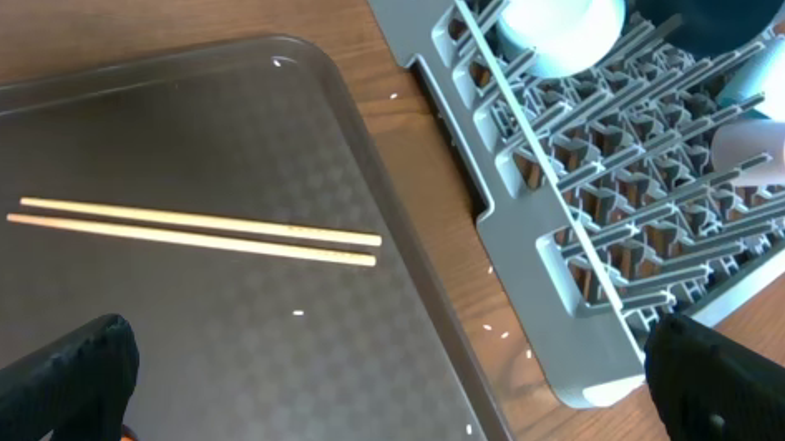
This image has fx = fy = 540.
Query: What advance is still needed to bring the fingertips level with the wooden chopsticks @ (224, 244), in centimetres?
Result: 23.6 cm
Query: Identify whether the wooden chopsticks @ (224, 244) is left or right of the gripper in the image.
Result: left
